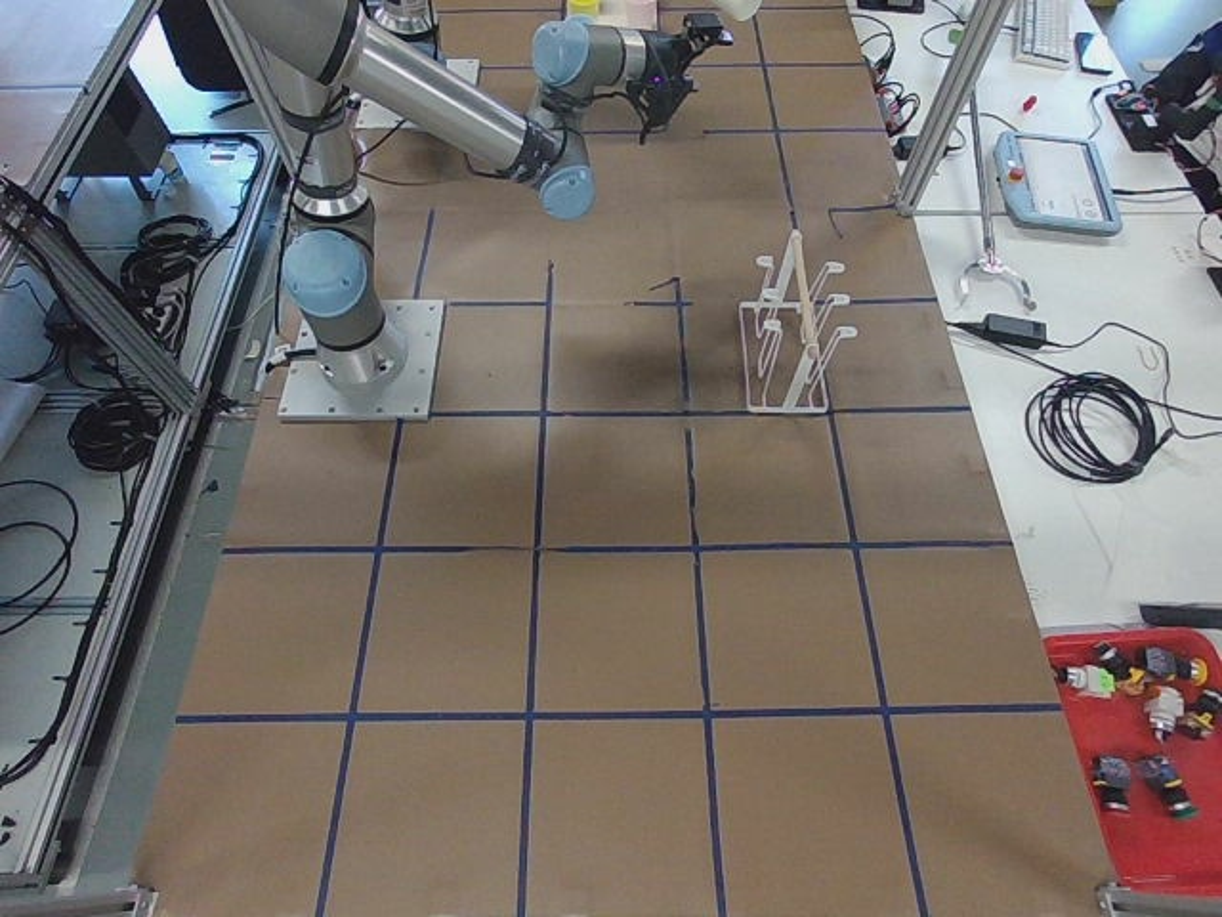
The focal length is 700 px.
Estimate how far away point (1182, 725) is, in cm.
97.9
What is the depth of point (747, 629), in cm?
99.8
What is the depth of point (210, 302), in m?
2.16
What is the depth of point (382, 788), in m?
0.91
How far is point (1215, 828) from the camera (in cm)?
92.9
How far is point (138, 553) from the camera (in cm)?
177.3
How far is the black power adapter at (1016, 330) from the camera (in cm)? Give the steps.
Endpoints: (985, 327), (1047, 333)
Physical size ≈ 11.4 cm
Size in the image = √((1047 - 985)² + (333 - 327)²) = 62 px
Distance = focal length × physical size / size in the image = 700 × 11.4 / 62 = 128.7 cm
